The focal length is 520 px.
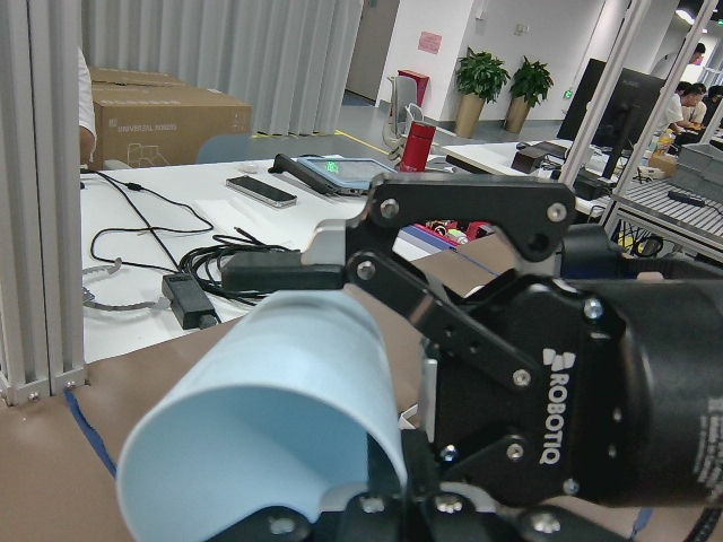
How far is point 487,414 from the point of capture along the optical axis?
0.168 meters

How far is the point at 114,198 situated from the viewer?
41.42 inches

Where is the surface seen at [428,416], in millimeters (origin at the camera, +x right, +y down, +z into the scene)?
(21, 46, 170)

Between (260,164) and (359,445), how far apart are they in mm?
1347

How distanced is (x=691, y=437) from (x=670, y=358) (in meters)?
0.021

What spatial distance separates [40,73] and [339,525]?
376 millimetres

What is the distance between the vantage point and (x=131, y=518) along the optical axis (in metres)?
0.140

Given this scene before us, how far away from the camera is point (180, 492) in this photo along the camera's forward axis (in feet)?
0.489

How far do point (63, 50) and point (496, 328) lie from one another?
0.358m

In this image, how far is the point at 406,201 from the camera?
15.0 centimetres

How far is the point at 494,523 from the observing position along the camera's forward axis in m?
0.111

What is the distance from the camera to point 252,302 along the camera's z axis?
83.1 centimetres

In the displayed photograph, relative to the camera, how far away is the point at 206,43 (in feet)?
11.842

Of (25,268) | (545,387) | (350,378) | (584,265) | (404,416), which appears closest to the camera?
(350,378)

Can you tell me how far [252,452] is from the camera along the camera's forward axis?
16.8cm

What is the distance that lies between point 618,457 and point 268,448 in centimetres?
10.7

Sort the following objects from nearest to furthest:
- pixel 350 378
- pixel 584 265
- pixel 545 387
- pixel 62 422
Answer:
pixel 350 378
pixel 545 387
pixel 584 265
pixel 62 422

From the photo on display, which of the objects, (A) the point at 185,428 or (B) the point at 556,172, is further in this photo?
(B) the point at 556,172

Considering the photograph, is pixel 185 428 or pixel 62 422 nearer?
pixel 185 428

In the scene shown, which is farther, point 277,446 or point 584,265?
point 584,265

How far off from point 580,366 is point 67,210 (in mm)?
396

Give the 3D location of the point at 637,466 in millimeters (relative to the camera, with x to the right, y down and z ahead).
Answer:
(76, 54, 145)

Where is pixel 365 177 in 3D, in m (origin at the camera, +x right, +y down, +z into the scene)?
(0.003, -0.264, 1.448)
